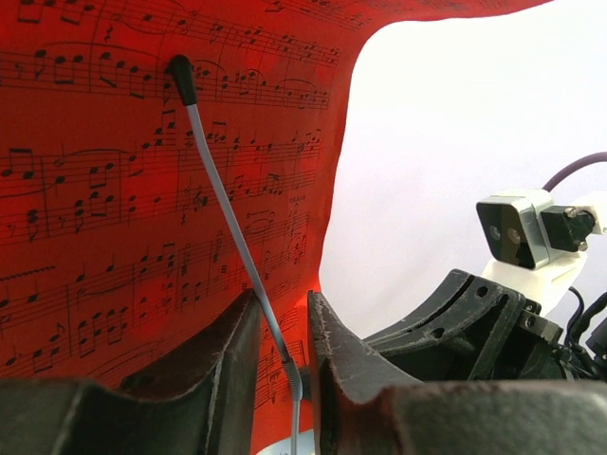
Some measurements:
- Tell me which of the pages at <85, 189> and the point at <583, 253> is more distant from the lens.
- The point at <583, 253>
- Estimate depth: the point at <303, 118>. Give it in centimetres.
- Approx. 16.7 cm
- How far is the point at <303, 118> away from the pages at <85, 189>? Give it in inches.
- Approx. 3.6 in
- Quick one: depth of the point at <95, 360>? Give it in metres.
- Approx. 0.123 m
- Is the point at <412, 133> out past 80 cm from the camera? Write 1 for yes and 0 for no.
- 0
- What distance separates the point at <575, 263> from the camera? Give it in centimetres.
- Approx. 21.7 cm
